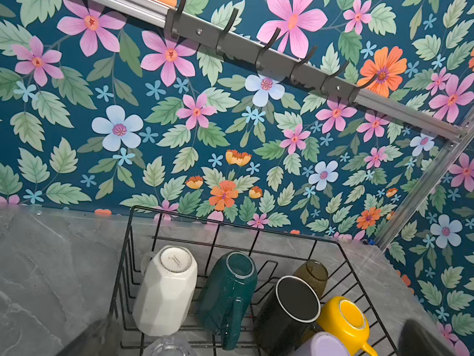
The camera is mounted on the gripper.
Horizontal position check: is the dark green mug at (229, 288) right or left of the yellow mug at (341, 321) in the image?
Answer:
Left
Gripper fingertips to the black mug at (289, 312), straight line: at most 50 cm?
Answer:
Yes
